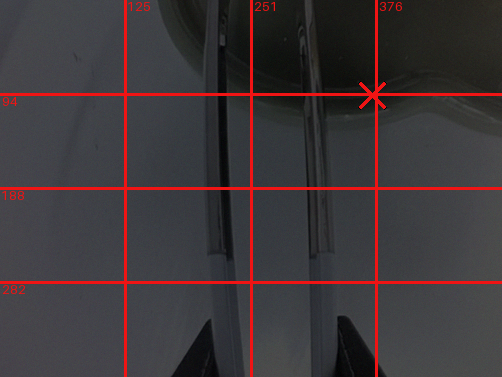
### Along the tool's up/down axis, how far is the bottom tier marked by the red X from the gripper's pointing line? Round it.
Up 5 cm

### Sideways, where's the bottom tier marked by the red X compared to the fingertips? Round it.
Right 4 cm

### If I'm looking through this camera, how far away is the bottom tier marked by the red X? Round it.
14 cm

